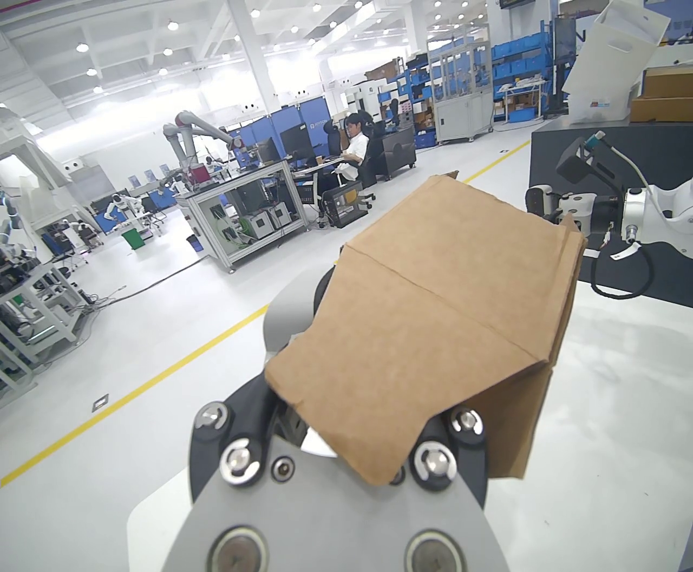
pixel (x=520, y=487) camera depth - 0.318 m
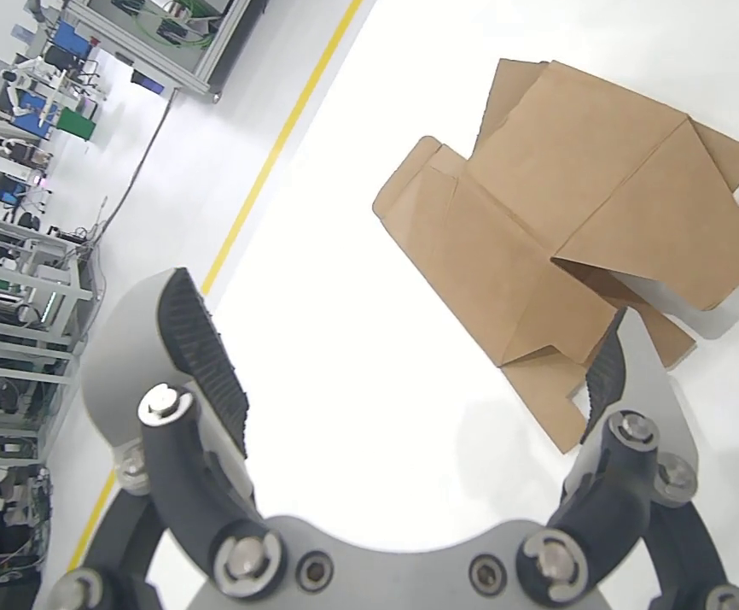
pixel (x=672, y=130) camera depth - 0.151 m
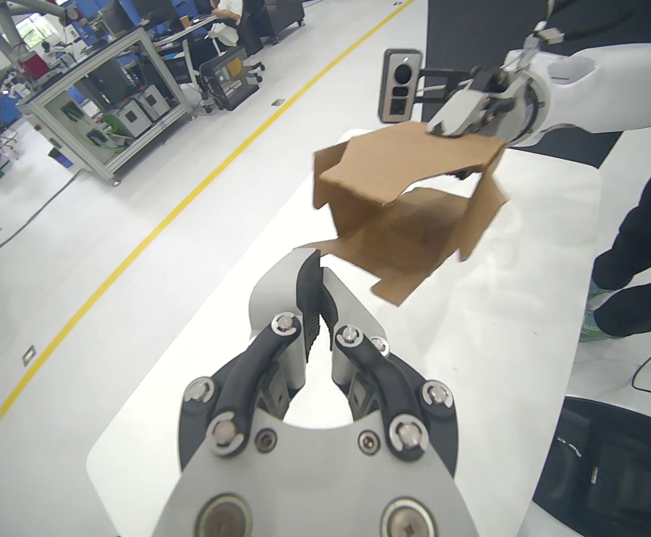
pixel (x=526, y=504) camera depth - 0.247 m
